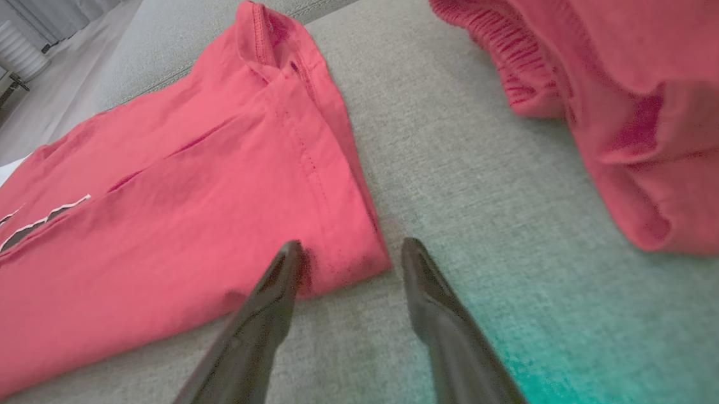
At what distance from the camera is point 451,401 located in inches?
2.38

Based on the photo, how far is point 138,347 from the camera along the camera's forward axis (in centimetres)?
10.4

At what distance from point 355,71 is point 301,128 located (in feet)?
0.19

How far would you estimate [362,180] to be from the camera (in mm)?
120

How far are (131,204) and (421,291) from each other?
136 mm

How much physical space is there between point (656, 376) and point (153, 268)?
157mm

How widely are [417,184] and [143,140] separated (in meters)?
0.18

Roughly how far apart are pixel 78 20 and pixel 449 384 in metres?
4.04

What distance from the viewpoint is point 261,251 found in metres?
0.11

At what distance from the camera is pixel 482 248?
9.4 centimetres

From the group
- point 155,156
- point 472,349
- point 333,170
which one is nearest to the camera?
point 472,349

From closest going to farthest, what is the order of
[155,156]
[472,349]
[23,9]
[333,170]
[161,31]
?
[472,349] → [333,170] → [155,156] → [161,31] → [23,9]

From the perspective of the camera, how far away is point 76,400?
0.10 meters

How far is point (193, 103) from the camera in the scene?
0.674 feet

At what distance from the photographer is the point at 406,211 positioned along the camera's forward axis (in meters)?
0.11

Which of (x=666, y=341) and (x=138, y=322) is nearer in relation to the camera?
(x=666, y=341)

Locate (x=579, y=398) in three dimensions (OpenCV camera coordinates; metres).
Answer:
(0.050, 0.045, 0.068)

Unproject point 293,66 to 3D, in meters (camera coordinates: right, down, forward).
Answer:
(-0.040, -0.081, 0.192)

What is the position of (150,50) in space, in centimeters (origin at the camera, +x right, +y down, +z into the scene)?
(-27.6, -20.1, 41.1)

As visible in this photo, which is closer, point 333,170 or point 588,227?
point 588,227

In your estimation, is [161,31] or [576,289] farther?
[161,31]

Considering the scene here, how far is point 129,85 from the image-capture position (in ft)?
1.31

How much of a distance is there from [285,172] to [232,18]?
1.166ft
